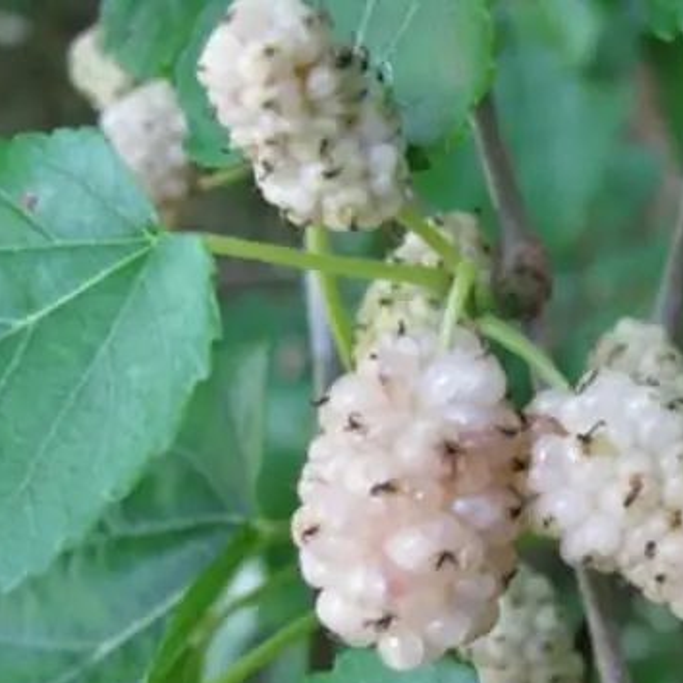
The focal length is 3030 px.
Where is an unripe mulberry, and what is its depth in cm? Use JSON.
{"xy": [413, 498], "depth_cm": 19.4}
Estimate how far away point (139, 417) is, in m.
0.208
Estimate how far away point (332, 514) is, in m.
0.195
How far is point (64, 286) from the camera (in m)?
0.215
